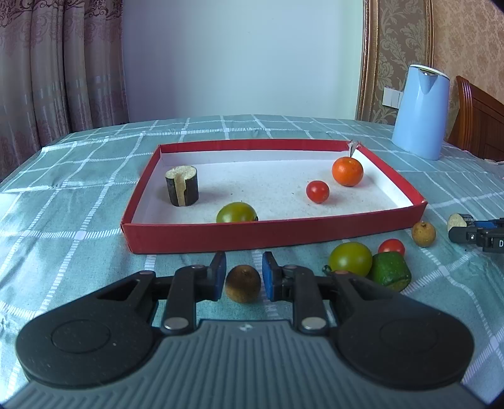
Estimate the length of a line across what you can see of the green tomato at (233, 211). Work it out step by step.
Real size ~ 3.1 cm
Endpoints: (218, 212), (255, 211)
Size in the image = sqrt((255 - 218)**2 + (212 - 211)**2) = 37 px
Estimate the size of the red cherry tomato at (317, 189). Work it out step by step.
Real size ~ 2.6 cm
Endpoints: (317, 180), (317, 203)
Size in the image = 203 - 180 = 23 px
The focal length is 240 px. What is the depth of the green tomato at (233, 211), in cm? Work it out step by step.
Distance from the camera = focal length * real size / size in the image = 240 * 3.1 / 37 = 20.1 cm
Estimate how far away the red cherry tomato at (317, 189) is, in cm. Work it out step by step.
Distance from the camera = focal length * real size / size in the image = 240 * 2.6 / 23 = 27.1 cm
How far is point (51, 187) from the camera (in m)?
0.27
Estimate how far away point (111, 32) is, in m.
0.85
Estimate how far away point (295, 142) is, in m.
0.35
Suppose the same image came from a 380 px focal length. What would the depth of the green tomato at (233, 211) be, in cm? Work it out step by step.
Distance from the camera = focal length * real size / size in the image = 380 * 3.1 / 37 = 31.8 cm
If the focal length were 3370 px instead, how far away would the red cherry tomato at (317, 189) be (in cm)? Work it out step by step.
Distance from the camera = focal length * real size / size in the image = 3370 * 2.6 / 23 = 381.0 cm
